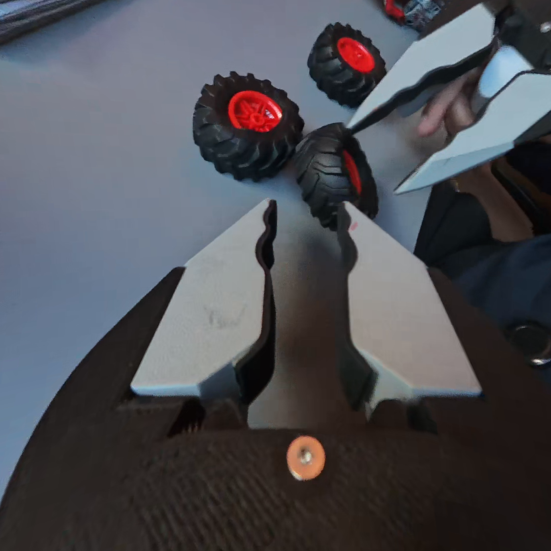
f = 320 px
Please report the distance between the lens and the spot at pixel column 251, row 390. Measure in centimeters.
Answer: 7.9
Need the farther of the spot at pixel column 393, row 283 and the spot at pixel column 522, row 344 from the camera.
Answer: spot at pixel column 522, row 344
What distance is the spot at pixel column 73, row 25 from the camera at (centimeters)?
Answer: 15.8
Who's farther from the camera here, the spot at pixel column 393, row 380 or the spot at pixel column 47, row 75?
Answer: spot at pixel column 47, row 75
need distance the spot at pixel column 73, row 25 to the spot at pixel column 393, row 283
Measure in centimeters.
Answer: 19.8
